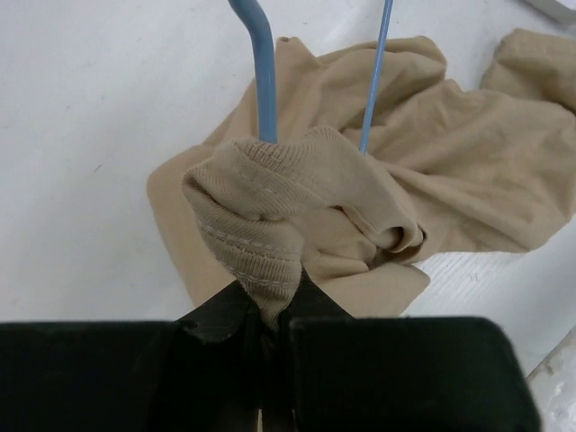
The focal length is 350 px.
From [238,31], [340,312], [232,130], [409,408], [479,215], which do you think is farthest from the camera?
[238,31]

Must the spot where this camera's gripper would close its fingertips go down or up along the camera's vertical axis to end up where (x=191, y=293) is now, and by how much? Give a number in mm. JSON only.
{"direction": "down", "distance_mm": 49}

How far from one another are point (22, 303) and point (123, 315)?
9.9 cm

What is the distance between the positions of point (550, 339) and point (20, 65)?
0.556 m

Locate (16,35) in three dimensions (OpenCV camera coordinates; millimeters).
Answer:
(-260, -176, 332)

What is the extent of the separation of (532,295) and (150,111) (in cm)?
39.1

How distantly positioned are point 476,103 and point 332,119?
0.380 feet

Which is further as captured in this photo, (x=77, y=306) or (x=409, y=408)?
(x=77, y=306)

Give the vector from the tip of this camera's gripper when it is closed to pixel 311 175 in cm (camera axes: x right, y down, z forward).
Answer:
(1.1, -2.8, -5.8)

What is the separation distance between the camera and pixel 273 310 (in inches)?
3.63

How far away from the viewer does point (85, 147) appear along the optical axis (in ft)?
1.082

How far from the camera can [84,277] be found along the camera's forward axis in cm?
33.0

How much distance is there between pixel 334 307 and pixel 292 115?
23.7cm

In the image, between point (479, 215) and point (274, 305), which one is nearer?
point (274, 305)

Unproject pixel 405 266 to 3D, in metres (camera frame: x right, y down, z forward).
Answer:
(0.090, 0.036, 0.274)

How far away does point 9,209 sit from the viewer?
33.2 centimetres

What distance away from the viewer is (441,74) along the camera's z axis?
273mm

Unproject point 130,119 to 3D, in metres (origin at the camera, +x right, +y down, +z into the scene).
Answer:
(-0.150, -0.096, 0.329)

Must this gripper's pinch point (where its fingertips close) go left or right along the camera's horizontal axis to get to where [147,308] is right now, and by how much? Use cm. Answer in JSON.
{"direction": "left", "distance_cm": 12.9}

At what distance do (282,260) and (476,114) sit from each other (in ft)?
0.854

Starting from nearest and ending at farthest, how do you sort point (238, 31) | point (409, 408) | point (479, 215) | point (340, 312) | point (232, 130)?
point (409, 408) < point (340, 312) < point (479, 215) < point (232, 130) < point (238, 31)

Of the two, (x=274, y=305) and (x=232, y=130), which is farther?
(x=232, y=130)

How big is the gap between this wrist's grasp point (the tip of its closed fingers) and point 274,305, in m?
0.057

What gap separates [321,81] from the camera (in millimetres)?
282

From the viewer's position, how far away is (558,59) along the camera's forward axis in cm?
29.2

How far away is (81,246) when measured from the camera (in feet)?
1.084

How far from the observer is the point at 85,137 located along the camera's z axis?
1.082 feet
